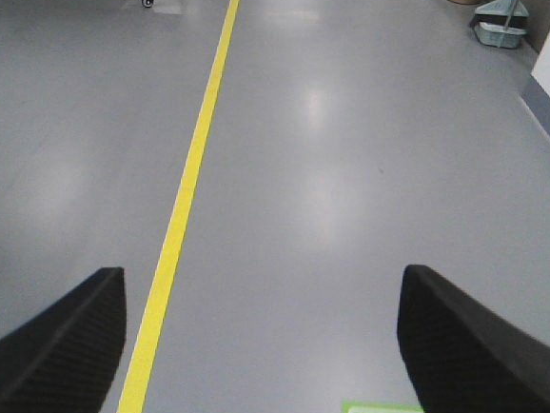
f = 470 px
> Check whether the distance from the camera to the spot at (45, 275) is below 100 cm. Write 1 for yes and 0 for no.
0
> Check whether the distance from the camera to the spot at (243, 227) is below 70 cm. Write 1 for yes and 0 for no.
0
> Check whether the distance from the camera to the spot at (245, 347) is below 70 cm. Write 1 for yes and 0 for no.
0
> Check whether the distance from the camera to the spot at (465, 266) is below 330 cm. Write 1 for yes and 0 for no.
1
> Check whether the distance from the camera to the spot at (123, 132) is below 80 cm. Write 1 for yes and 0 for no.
0
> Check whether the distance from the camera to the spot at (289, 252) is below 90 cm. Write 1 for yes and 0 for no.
0
